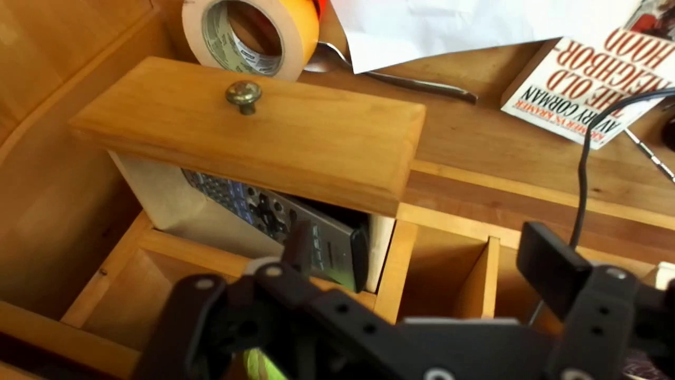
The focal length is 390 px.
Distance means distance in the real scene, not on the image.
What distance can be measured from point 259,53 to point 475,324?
385mm

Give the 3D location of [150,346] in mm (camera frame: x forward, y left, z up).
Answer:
(85, 42, -34)

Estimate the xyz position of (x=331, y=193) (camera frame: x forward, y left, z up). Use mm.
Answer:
(196, 5, -1)

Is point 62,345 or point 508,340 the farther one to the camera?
point 62,345

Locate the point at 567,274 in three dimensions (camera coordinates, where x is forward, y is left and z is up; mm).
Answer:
(127, -74, -27)

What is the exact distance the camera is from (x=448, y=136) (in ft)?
1.462

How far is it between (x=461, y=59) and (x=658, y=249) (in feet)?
1.017

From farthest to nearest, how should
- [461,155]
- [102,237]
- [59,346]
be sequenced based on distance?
1. [461,155]
2. [102,237]
3. [59,346]

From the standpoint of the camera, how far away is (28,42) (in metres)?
0.306

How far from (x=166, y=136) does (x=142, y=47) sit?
0.814ft

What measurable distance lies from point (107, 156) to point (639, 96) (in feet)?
1.627

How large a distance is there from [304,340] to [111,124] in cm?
19.9

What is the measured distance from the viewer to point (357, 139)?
0.675ft

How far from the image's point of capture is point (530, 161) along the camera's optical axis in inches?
17.16

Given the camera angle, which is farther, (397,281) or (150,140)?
(397,281)

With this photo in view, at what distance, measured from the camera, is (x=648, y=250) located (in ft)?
1.410

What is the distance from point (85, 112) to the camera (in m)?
0.238

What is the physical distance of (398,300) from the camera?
0.284 meters

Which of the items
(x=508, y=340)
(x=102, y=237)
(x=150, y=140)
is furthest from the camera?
(x=102, y=237)

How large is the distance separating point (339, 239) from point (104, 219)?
12.22 inches

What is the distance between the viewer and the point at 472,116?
415 mm

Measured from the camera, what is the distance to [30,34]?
306mm

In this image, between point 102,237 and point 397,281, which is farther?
point 102,237
